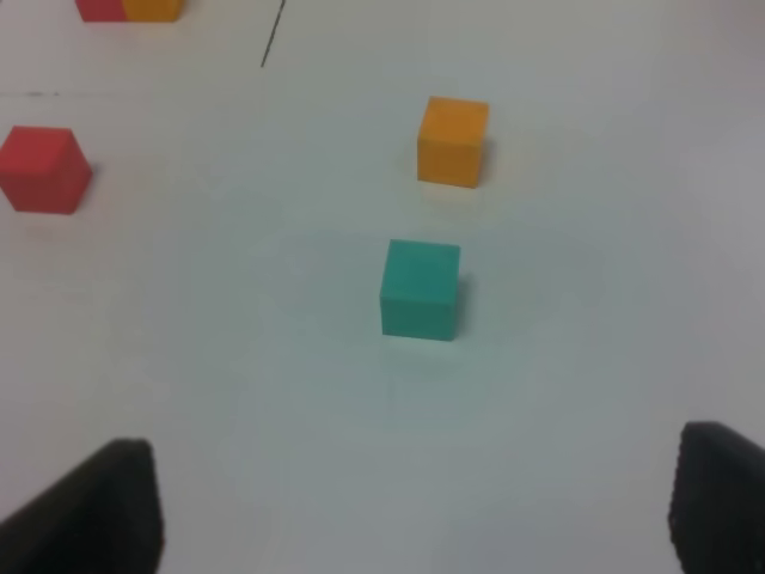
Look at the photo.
### Depth of the loose green block at <420, 291> from the viewer, in cm? Leave out the unit.
38.7

### To grasp the loose green block at <420, 291>, what opening width is needed, in cm? Leave out the unit.
4.2

### Planning a pinch grasp on the loose orange block at <453, 140>: how wide is it, in cm? Leave out the unit.
4.1

### Calculate the distance from the loose orange block at <453, 140> to the loose green block at <420, 291>. [cm] Leave out the unit.
12.0

### Distance of the loose orange block at <453, 140> from the lens, in cm? Leave out the unit.
45.6

